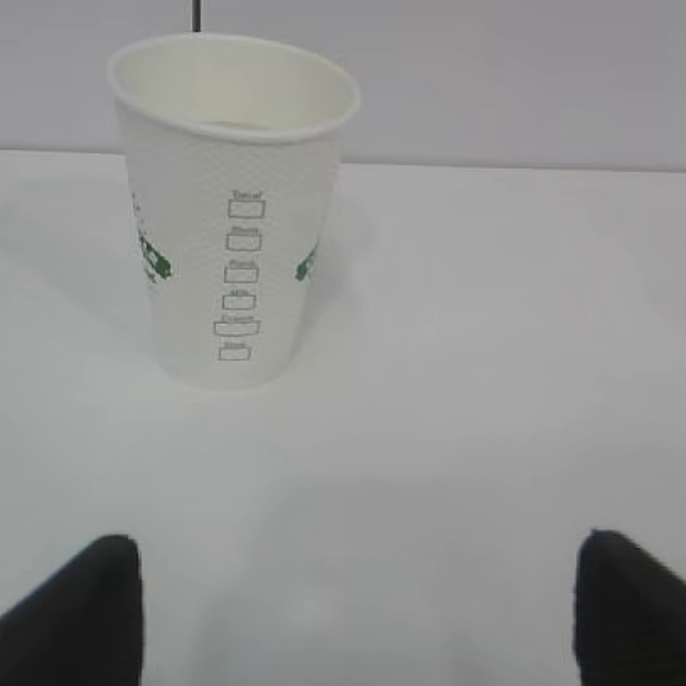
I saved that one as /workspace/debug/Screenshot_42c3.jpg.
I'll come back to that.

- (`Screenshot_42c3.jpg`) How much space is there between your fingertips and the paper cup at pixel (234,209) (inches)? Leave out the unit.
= 7.1
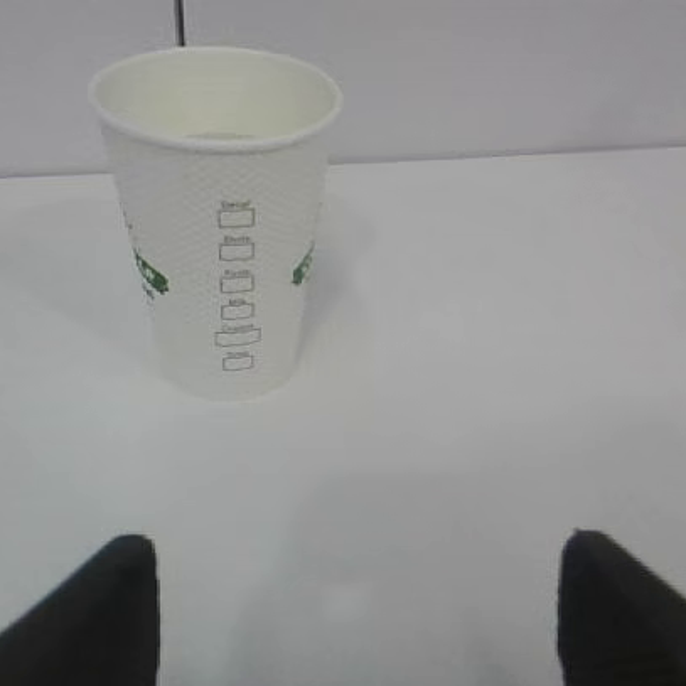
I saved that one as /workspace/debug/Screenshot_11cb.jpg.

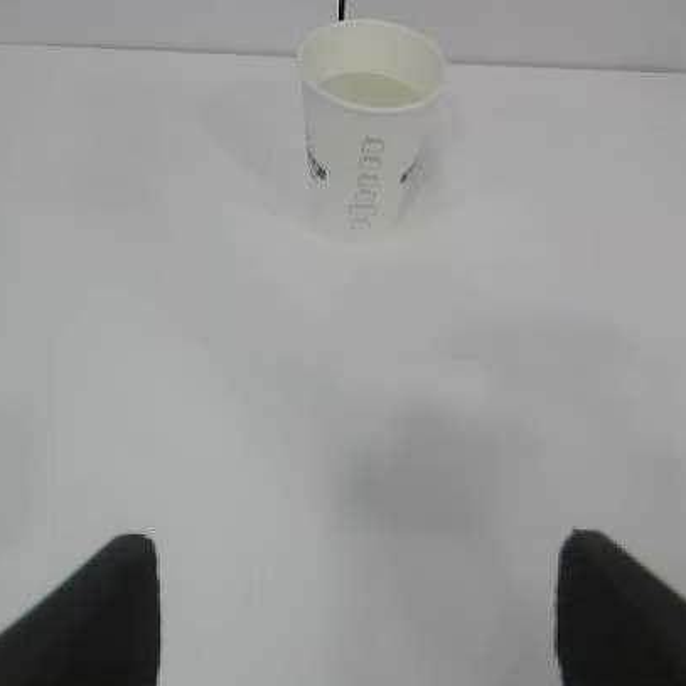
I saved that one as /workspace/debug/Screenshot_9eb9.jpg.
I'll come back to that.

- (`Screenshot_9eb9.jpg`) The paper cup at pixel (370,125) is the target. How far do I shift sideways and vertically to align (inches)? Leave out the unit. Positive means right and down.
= [0.2, -1.9]
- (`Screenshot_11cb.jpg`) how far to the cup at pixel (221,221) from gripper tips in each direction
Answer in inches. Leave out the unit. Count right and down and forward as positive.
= [-1.8, -1.0, 6.9]
